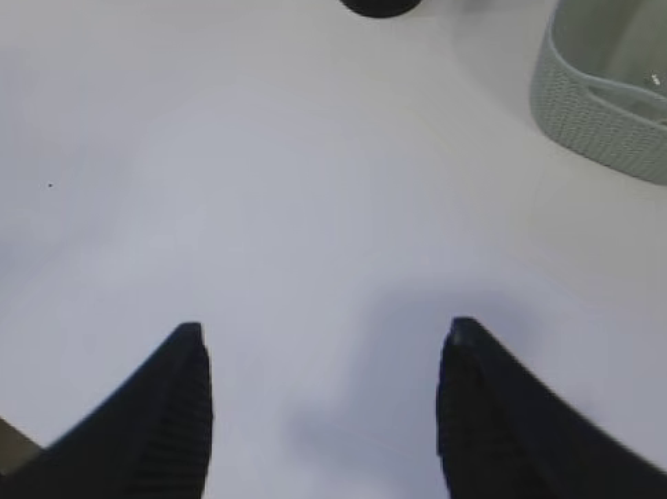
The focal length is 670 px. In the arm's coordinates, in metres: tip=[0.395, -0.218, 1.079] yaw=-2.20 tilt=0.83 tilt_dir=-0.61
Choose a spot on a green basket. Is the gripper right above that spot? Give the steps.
Green basket: pixel (614, 128)
Going straight down, the gripper lands at: (320, 441)
Gap right in the image ≈ 0.191 m
Gap up in the image ≈ 0.186 m
Image right, in the arm's axes = (cos(yaw), sin(yaw)) = (cos(-2.20), sin(-2.20)) = (-0.589, -0.808)
Image up, in the arm's axes = (-sin(yaw), cos(yaw)) = (0.808, -0.589)
Move = gap right · image right + gap up · image up = 0.191 · (-0.589, -0.808) + 0.186 · (0.808, -0.589) = (0.038, -0.264) m
Goal = tip + move = (0.395, -0.218) + (0.038, -0.264) = (0.433, -0.482) m
Distance to move = √(0.038² + (-0.264)²) = 0.267 m
Lined up (within 0.02 m)? 0.267 ≥ 0.02, so no
